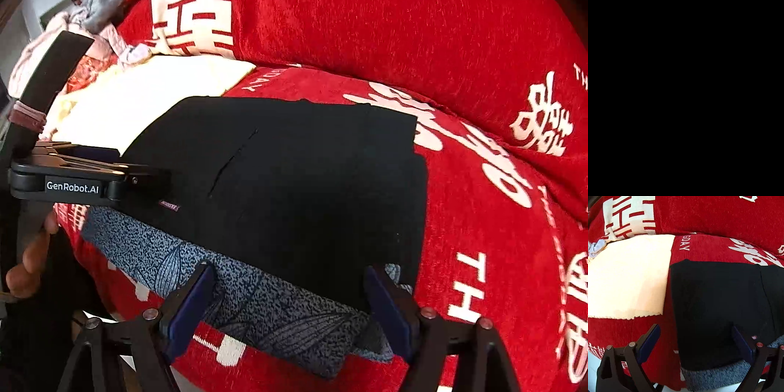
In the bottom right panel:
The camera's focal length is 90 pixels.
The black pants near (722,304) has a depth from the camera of 115 millimetres.
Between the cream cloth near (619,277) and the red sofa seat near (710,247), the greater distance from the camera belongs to the red sofa seat.
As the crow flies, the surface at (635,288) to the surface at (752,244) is 504 millimetres.
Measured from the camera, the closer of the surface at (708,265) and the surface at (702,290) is the surface at (702,290).
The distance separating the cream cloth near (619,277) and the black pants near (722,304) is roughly 267 millimetres.
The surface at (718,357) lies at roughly 83 millimetres from the camera.
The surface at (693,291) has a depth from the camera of 126 millimetres.
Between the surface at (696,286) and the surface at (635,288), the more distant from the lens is the surface at (635,288).
